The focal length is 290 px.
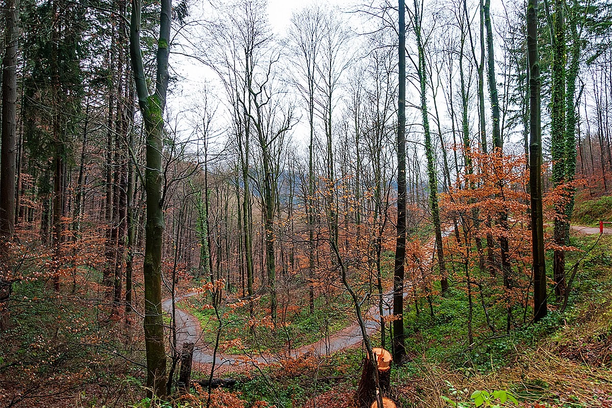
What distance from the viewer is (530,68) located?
6094mm

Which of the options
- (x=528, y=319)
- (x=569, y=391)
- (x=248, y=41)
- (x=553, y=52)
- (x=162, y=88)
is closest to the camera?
(x=569, y=391)

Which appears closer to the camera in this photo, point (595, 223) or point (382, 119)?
point (382, 119)

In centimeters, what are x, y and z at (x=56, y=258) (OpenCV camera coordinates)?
(-710, 156, 827)

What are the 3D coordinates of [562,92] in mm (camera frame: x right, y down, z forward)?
(8475, -3678, 9594)

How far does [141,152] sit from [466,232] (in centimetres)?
772

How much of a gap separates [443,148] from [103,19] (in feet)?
40.0

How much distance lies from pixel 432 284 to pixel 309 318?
19.0ft

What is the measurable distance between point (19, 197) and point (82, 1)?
389 inches

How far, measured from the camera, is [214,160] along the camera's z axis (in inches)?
189

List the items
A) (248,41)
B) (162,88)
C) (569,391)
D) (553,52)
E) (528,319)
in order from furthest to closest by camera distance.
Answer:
(248,41)
(553,52)
(528,319)
(162,88)
(569,391)

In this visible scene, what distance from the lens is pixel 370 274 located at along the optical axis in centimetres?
737

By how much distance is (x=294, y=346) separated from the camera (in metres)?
10.6

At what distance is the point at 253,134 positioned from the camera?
549 inches

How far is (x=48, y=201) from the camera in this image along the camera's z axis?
40.7 feet

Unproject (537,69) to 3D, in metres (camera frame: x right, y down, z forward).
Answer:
(4.70, -2.74, 5.89)

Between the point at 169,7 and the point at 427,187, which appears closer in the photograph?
the point at 169,7

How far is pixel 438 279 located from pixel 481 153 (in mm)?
4315

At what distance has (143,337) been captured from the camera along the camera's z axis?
308 inches

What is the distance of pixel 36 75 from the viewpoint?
804 cm

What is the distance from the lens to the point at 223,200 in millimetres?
28906

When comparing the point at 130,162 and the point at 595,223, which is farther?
the point at 595,223

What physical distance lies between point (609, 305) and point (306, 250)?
9.10 meters
